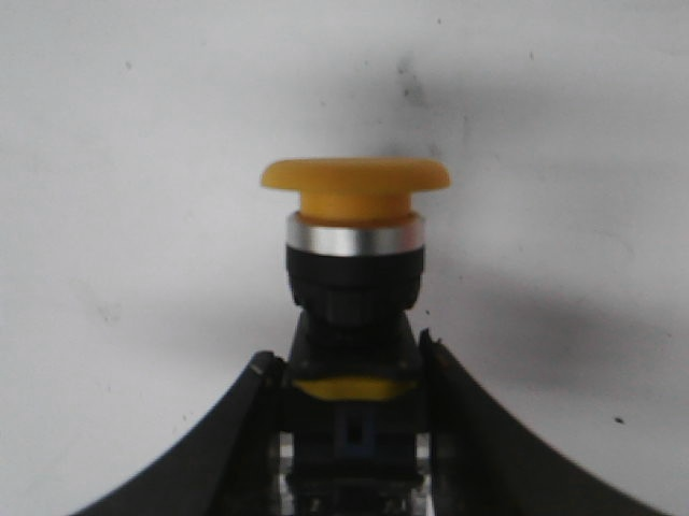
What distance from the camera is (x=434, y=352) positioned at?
0.108 metres

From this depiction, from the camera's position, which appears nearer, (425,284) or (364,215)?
(364,215)

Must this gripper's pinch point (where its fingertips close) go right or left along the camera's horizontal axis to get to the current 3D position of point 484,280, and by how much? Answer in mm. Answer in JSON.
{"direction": "right", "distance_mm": 46}

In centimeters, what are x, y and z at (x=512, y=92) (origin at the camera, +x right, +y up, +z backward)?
(5.4, 4.8, -16.7)

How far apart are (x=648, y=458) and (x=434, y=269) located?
10.1cm

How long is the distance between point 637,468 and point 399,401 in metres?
0.138

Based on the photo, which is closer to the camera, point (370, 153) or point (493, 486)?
point (493, 486)

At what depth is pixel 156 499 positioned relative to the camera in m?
0.064

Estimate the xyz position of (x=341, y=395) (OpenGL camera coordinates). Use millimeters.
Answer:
(0, -28, -99)

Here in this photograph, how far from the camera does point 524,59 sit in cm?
16.5

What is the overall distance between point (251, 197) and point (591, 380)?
0.434 ft

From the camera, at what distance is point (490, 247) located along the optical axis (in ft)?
0.581

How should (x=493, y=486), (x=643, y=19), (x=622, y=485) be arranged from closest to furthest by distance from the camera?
(x=493, y=486) < (x=643, y=19) < (x=622, y=485)

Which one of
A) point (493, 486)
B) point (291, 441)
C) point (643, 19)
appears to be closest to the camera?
point (493, 486)

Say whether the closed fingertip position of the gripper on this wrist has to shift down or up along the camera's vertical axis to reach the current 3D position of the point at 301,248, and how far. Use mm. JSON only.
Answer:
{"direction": "up", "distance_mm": 31}

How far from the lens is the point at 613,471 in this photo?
189 millimetres

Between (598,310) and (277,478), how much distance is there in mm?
139

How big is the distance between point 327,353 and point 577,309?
4.40 inches

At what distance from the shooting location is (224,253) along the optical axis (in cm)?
18.5

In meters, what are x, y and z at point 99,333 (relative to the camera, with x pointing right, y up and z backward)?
(-0.088, -0.032, -0.195)

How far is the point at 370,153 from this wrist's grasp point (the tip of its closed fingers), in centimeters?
8.5

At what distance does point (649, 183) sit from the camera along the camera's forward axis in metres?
0.169

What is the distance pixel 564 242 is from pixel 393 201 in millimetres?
97

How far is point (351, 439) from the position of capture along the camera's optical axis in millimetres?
100

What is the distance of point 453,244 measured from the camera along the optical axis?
7.00 inches

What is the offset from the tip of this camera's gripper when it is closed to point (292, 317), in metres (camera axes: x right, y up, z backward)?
(-0.020, 0.006, -0.071)
